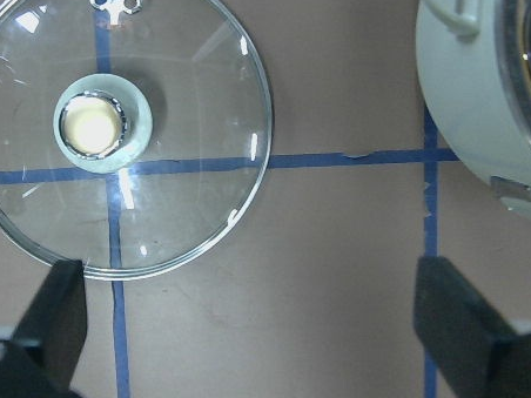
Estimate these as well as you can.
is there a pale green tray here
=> Nope
How close are the fingertips to the lid located at (x=176, y=155), distance-wise in inches? Round it. Reply in plain English. Don't guess: give 'NOT_FOUND' if it isn't shown.
=> Around 10 inches to the lid located at (x=176, y=155).
